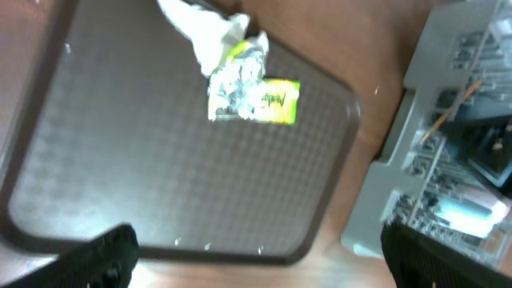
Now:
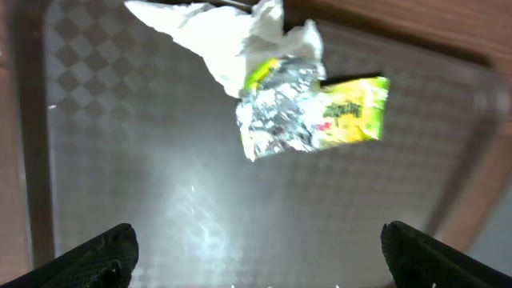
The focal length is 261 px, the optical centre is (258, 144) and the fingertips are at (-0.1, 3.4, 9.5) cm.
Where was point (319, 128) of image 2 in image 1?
[259, 106]
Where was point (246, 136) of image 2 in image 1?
[213, 99]
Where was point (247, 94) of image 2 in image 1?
[224, 63]
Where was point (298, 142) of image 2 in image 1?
[245, 113]
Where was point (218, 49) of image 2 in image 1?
[205, 36]
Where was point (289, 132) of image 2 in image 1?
[241, 103]
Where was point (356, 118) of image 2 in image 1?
[281, 107]
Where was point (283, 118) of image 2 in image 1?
[239, 92]
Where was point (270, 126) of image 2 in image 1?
[230, 95]
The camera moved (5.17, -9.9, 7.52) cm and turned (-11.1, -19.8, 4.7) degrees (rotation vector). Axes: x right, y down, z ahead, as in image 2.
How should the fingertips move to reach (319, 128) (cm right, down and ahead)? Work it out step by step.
In image 1: (259, 106)
Lens distortion: small
With the camera's turn undone = (259, 106) rotated by (11.1, 19.8, -4.7) degrees = (350, 43)
Shift in y = 43 − 128 = -85 px
Pixels from centre = 43 − 144 = -101 px
Depth = (focal length × move down − pixels from centre × move ahead) ÷ shift = (261 × (-9.9) − (-101) × 7.52) ÷ (-85) = (-2583.9 − (-759.52)) ÷ (-85) = -1824.38 ÷ (-85) = 21.5 cm
Right of the camera = (x − centre x) × depth ÷ focal length = (319 − 258) × 21.5 ÷ 261 = 5.0 cm
Down from the camera = (y − centre y) × depth ÷ focal length = (128 − 144) × 21.5 ÷ 261 = -1.3 cm
Offset = (right, down, depth) − fingertips = (5.0, -1.3, 21.5) − (-0.1, 3.4, 9.5) = (5.1, -4.7, 12.0) cm
Would closing now pinch that exact spot? no
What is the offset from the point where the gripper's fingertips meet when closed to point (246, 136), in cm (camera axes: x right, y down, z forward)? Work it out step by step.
In image 1: (213, 99)
Lens distortion: small
With the camera's turn undone = (213, 99) rotated by (11.1, 19.8, -4.7) degrees = (298, 44)
Shift in y = 44 − 136 = -92 px
Pixels from centre = 44 − 144 = -100 px
Depth = (focal length × move down − pixels from centre × move ahead) ÷ shift = (261 × (-9.9) − (-100) × 7.52) ÷ (-92) = (-2583.9 − (-752)) ÷ (-92) = -1831.9 ÷ (-92) = 19.9 cm
Right of the camera = (x − centre x) × depth ÷ focal length = (246 − 258) × 19.9 ÷ 261 = -0.9 cm
Down from the camera = (y − centre y) × depth ÷ focal length = (136 − 144) × 19.9 ÷ 261 = -0.6 cm
Offset = (right, down, depth) − fingertips = (-0.9, -0.6, 19.9) − (-0.1, 3.4, 9.5) = (-0.8, -4.0, 10.4) cm
Would closing now pinch that exact spot? no
